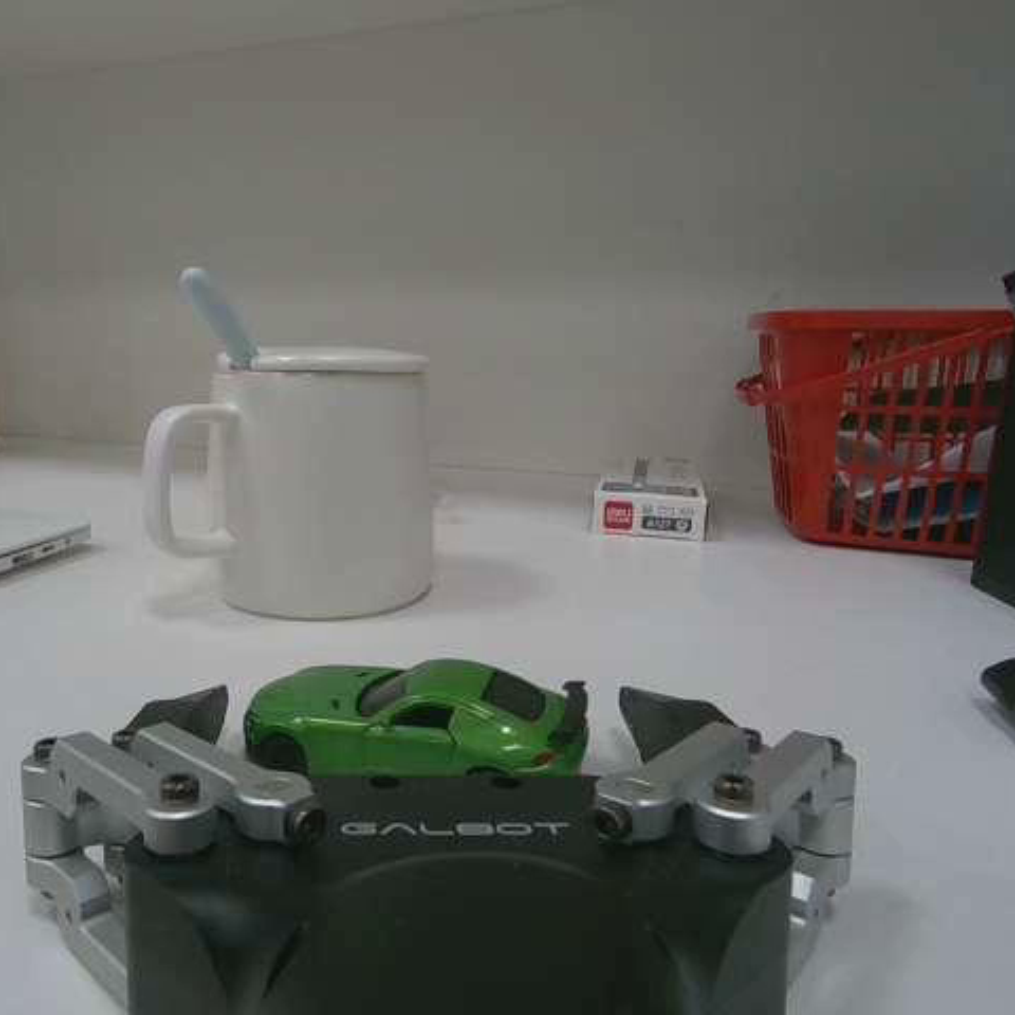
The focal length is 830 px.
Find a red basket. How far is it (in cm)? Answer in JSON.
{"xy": [882, 400], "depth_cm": 38.2}
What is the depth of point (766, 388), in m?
0.454
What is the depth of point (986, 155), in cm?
49.5
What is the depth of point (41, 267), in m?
0.776
